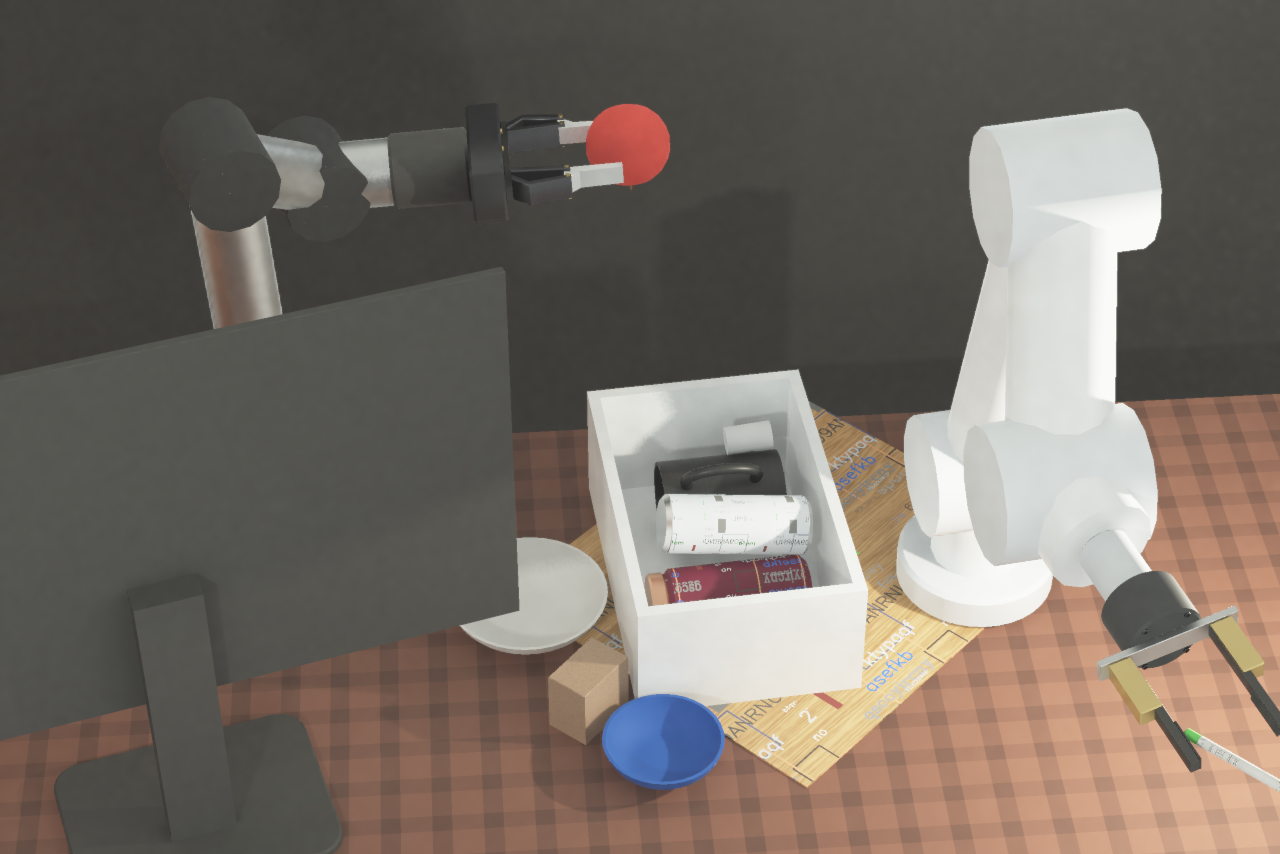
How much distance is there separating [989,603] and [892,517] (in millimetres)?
170

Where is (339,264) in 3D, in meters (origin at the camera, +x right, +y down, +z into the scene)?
(-0.325, -0.176, 3.030)

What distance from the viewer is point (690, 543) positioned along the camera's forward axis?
2.484 meters

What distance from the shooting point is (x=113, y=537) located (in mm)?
2145

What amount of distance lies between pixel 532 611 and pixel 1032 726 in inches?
18.18

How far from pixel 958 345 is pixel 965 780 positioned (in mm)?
867

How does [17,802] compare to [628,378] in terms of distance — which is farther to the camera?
[628,378]

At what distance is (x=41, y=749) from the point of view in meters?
2.433

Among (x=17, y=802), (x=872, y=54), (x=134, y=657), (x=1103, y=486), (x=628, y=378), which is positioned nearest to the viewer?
(x=1103, y=486)

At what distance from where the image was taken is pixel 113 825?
92.70 inches

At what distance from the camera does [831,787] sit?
239.8 cm

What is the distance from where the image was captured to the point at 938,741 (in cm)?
243.8

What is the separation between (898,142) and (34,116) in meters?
0.902

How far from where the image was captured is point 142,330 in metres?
3.069

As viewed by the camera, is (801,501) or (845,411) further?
(845,411)

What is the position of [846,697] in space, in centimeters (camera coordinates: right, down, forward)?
(18.2, 23.9, 247.5)

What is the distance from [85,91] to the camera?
9.389ft
